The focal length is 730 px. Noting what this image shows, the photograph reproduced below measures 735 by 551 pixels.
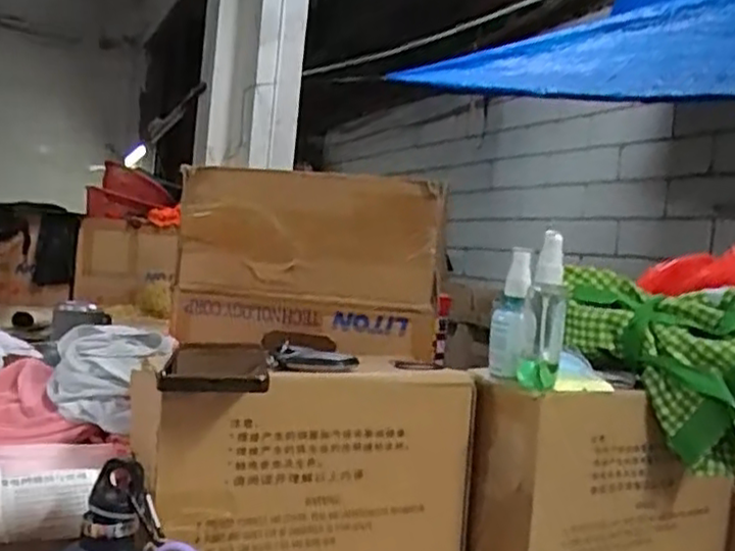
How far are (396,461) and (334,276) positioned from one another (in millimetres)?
293

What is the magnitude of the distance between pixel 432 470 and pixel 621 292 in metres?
0.271

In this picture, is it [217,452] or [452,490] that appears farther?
[452,490]

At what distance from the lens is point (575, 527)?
64.2 centimetres

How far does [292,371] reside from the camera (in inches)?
24.51

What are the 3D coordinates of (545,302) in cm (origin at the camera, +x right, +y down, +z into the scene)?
(15.7, 2.4, 65.1)

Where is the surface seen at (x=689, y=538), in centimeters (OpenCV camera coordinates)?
(31.6, 25.8, 72.9)

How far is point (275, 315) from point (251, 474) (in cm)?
31.3

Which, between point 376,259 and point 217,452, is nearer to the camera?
point 217,452

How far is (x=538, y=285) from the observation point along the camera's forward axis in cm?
65.2

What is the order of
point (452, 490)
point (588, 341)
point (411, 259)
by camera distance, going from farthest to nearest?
1. point (411, 259)
2. point (588, 341)
3. point (452, 490)

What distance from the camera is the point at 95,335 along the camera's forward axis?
0.726 m

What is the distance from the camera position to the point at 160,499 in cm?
56.1

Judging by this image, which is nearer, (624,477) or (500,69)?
(624,477)

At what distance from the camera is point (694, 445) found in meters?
0.662

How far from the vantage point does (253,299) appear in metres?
0.879

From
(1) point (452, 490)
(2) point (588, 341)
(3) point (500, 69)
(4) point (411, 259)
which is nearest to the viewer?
(1) point (452, 490)

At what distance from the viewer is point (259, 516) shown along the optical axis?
586mm

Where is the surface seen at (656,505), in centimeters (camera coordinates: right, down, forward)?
(27.4, 21.8, 70.1)

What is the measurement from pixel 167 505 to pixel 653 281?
23.25 inches

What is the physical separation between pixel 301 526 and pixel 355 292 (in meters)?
0.328

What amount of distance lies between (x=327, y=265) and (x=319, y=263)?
10 mm

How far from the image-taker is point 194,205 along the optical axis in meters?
0.896
